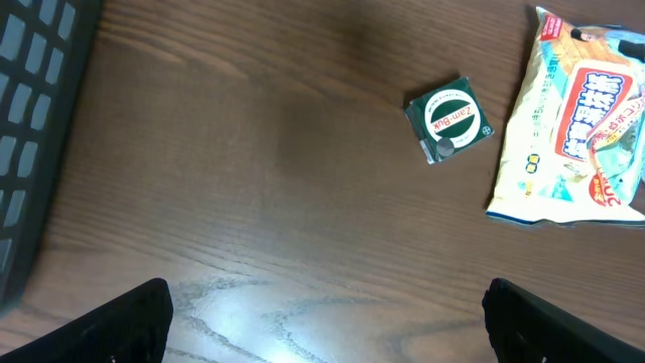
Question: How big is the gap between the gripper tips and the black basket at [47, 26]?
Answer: 10.9 inches

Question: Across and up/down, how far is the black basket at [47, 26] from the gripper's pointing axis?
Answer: Left 7.7 inches, then up 2.8 inches

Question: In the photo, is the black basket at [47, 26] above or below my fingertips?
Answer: Above

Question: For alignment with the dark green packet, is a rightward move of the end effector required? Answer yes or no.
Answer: Yes

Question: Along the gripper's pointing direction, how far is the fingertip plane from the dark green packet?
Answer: 9.0 inches

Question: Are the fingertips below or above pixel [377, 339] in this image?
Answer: Above

